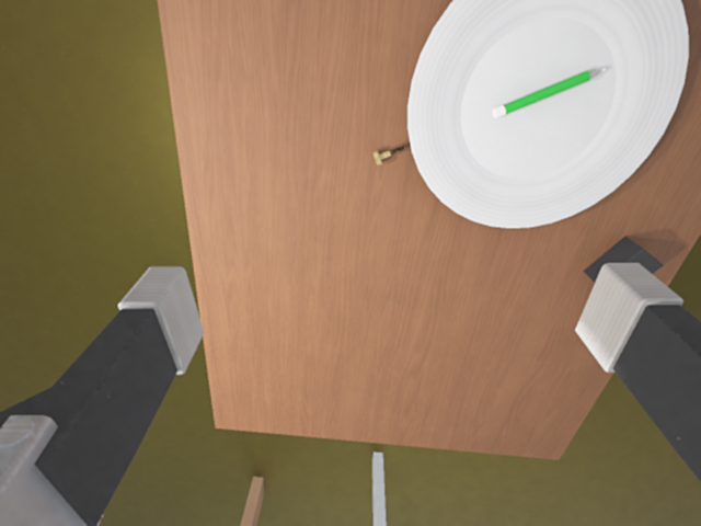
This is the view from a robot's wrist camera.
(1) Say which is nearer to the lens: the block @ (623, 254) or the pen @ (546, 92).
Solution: It's the pen.
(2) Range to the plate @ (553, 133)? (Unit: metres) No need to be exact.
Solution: It's about 0.37 metres away.
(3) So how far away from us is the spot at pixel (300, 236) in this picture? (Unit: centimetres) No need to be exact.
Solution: It's about 44 centimetres away.
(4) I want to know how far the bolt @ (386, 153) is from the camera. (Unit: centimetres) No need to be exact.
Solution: 38 centimetres.
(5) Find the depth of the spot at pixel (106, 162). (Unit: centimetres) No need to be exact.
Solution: Its depth is about 124 centimetres.
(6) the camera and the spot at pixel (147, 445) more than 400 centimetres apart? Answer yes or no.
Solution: No.
